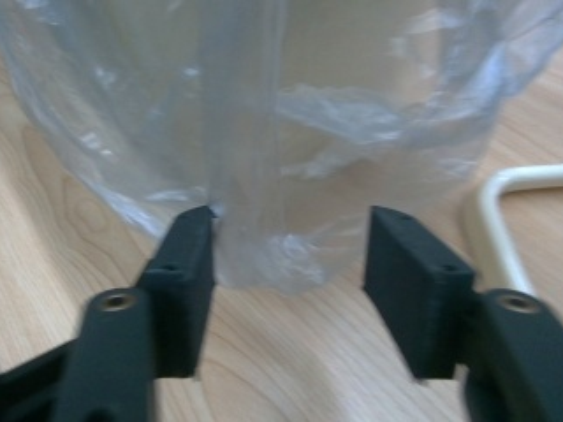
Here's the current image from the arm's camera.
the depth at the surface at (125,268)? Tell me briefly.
Estimated at 17.2 cm.
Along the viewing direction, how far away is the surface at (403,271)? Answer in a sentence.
The camera is 8.3 cm from the surface at (403,271).
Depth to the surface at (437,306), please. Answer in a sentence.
The surface at (437,306) sits about 7.2 cm away.
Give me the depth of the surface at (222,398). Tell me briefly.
Maybe 14.4 cm.
